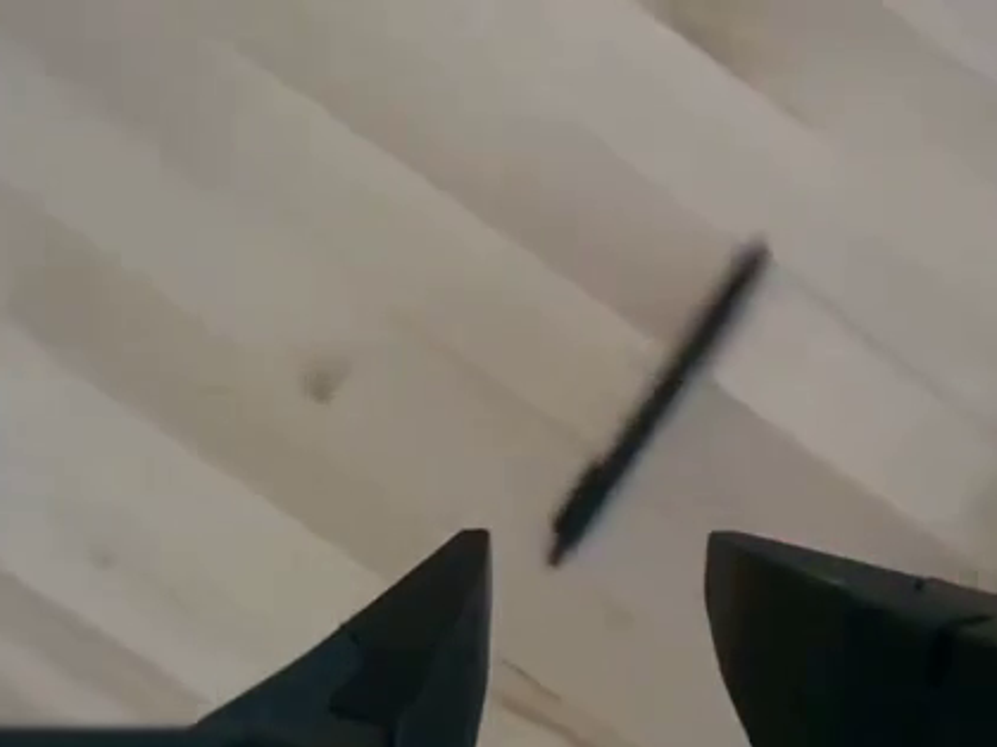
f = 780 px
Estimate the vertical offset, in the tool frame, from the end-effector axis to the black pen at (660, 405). down: 42 mm
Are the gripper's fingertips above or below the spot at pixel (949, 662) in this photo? above
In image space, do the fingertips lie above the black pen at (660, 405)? no
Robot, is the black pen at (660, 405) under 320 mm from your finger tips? yes
